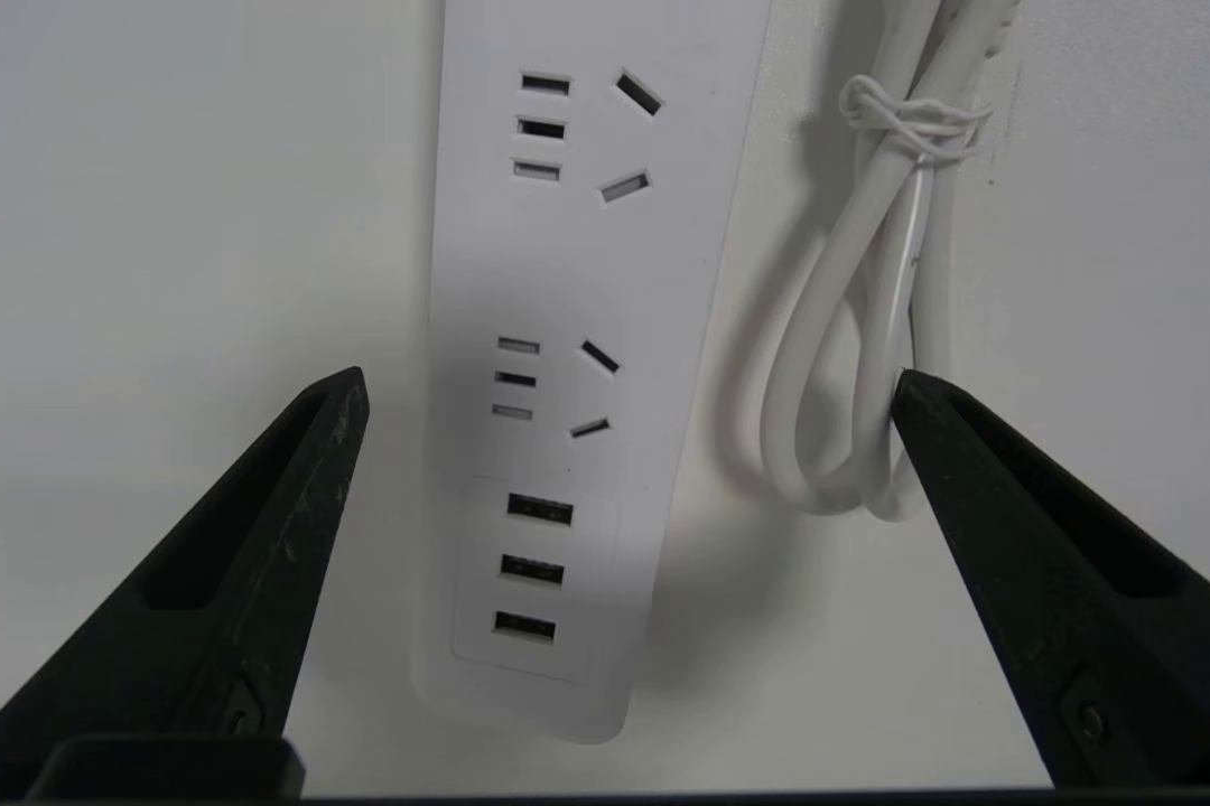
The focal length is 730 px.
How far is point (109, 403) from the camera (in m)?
0.188
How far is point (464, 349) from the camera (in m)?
0.129
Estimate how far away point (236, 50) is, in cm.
14.6
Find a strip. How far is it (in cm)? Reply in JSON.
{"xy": [580, 337], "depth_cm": 12.4}
